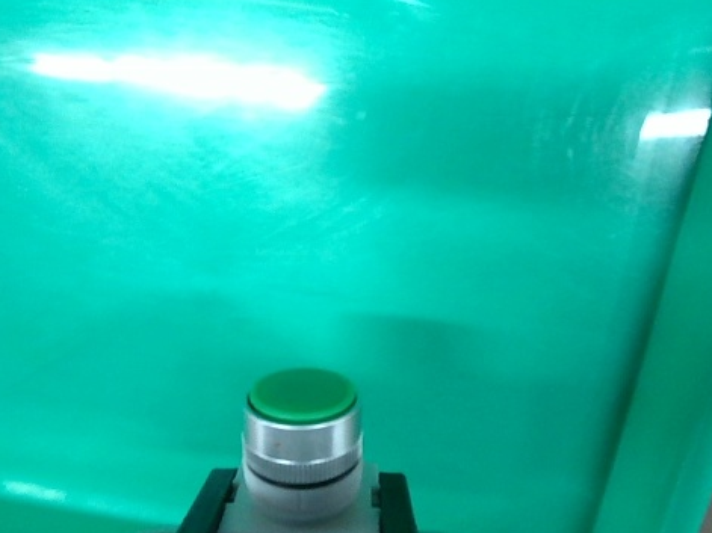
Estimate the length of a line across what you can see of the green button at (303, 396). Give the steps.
Physical size ≈ 2.4 cm
Endpoints: (250, 396), (356, 396)
Apparent size = 356 − 250 = 106 px
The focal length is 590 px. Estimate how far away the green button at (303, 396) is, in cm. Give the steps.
Distance = focal length × physical size ÷ apparent size = 590 × 2.4 ÷ 106 = 13.4 cm
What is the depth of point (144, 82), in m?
0.181
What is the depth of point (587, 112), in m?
0.170
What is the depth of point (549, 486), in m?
0.210
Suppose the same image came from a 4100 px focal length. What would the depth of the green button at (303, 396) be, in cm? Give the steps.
Distance = focal length × physical size ÷ apparent size = 4100 × 2.4 ÷ 106 = 92.8 cm
